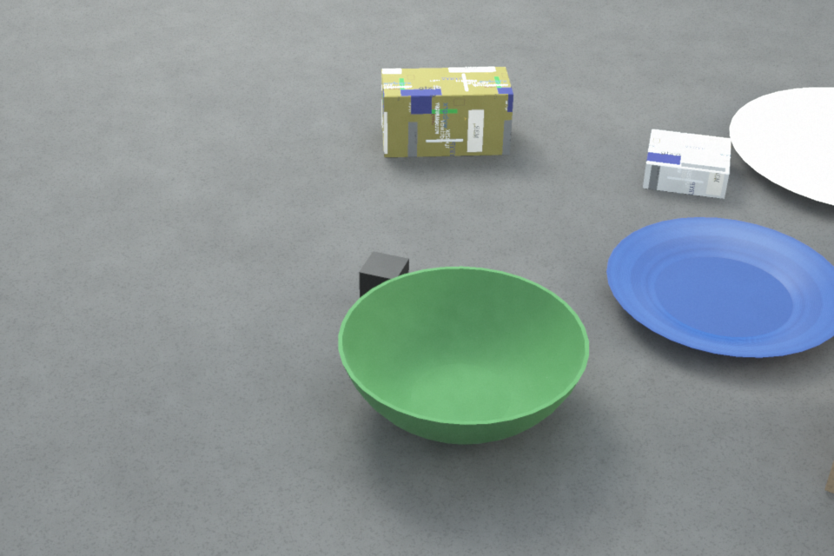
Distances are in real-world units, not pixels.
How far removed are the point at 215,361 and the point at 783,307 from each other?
1.561 feet

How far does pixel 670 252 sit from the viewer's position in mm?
1023

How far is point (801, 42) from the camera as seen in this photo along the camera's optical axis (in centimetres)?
141.6

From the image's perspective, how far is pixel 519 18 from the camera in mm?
1468

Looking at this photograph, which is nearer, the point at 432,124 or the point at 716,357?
the point at 716,357

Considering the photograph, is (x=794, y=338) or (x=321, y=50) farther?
(x=321, y=50)

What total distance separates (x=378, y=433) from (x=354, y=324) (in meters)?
0.085

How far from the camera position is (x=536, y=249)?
1.040 meters

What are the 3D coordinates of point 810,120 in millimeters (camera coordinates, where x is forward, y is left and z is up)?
(1237, -427, 171)

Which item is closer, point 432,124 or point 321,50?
point 432,124

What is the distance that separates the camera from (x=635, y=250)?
1.014 metres

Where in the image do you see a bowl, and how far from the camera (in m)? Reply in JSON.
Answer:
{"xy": [463, 353], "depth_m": 0.909}

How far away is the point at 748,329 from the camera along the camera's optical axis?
3.084 ft

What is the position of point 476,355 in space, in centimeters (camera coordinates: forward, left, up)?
(90.7, -4.7, -6.2)

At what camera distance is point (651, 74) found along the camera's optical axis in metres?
1.339

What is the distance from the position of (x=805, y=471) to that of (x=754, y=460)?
0.036 m

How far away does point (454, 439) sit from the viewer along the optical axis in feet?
2.576

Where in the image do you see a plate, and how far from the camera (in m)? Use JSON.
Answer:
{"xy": [724, 287], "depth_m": 0.988}

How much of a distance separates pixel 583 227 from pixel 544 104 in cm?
25.0
